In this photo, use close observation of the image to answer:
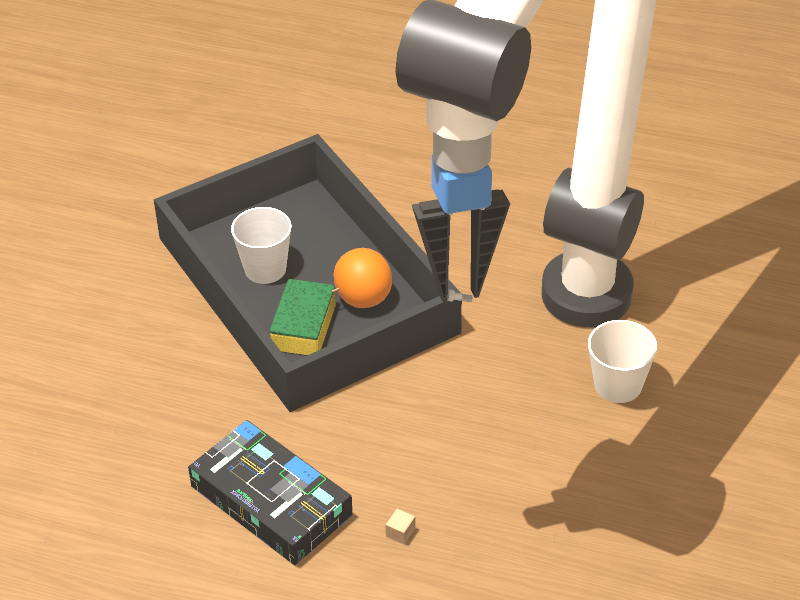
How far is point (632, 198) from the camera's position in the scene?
2.215 m

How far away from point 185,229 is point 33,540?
1.611 ft

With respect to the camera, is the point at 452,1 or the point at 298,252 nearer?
the point at 298,252

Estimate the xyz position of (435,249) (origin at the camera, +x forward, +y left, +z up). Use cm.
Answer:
(181.9, -3.7, 5.2)

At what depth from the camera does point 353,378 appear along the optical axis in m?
2.263

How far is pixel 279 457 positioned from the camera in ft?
6.996

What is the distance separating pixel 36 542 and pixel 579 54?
117.7 centimetres

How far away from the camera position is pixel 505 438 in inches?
86.61

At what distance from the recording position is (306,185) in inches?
99.77

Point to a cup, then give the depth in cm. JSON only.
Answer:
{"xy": [262, 243], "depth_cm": 241.8}

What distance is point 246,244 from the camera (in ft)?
7.660

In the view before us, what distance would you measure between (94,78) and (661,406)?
1058 mm

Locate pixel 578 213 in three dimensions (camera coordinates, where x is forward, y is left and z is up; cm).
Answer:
(222.3, -22.7, 11.0)

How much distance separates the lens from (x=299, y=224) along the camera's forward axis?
247.7cm

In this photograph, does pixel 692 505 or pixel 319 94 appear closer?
pixel 692 505

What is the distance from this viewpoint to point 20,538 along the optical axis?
2.103 meters

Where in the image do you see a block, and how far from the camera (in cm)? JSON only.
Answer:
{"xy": [400, 526], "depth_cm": 207.6}

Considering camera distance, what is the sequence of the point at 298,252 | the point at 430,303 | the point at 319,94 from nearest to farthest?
the point at 430,303 < the point at 298,252 < the point at 319,94

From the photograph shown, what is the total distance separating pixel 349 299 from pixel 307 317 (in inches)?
2.58
